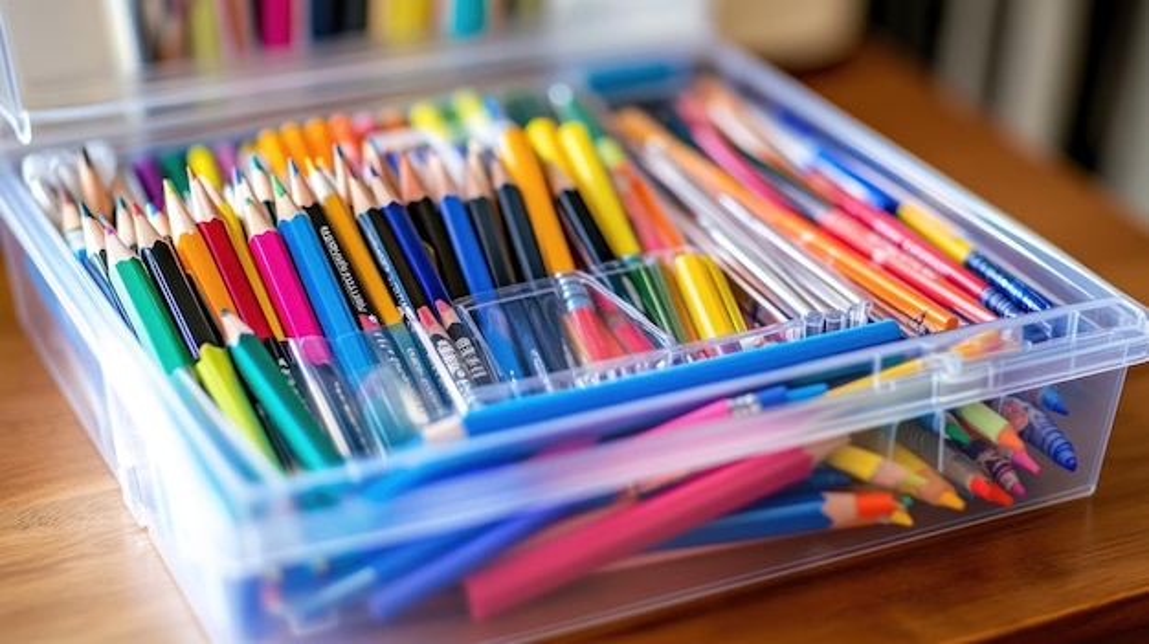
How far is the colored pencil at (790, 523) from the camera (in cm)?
54.7
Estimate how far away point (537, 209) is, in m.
0.67
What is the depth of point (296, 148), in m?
0.72
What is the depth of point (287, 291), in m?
0.60
